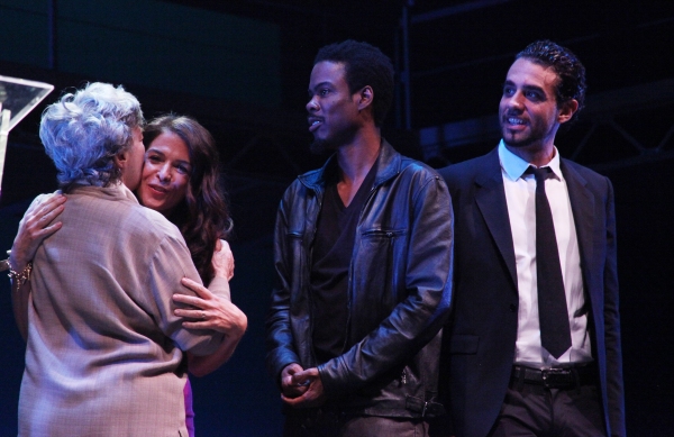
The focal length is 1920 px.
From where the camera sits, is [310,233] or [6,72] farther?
[6,72]

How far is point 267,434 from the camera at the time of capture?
15.5m

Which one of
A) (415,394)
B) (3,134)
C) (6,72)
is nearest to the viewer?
(3,134)

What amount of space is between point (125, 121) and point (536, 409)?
1.63m

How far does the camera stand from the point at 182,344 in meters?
4.70

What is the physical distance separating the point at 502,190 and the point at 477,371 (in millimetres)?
691

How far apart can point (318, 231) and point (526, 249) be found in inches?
26.0

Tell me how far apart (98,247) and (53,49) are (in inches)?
256

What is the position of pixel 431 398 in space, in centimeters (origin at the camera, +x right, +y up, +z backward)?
(28, -53, -564)

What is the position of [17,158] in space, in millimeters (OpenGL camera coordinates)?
(-2106, 392, -12625)

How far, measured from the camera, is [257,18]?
13.8m

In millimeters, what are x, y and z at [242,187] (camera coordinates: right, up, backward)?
(-711, 236, -14344)

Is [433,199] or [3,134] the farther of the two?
[433,199]

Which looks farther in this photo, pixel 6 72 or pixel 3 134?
pixel 6 72

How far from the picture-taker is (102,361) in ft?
14.6

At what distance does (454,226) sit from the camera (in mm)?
6187

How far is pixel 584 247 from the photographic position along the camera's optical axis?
605 centimetres

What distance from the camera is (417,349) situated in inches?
223

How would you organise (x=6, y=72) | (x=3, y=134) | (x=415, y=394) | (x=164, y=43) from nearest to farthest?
1. (x=3, y=134)
2. (x=415, y=394)
3. (x=6, y=72)
4. (x=164, y=43)

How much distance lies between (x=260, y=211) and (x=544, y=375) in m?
10.0

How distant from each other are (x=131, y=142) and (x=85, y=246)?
0.39m

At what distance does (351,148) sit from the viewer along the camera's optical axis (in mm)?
6293

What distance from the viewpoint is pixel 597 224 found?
244 inches
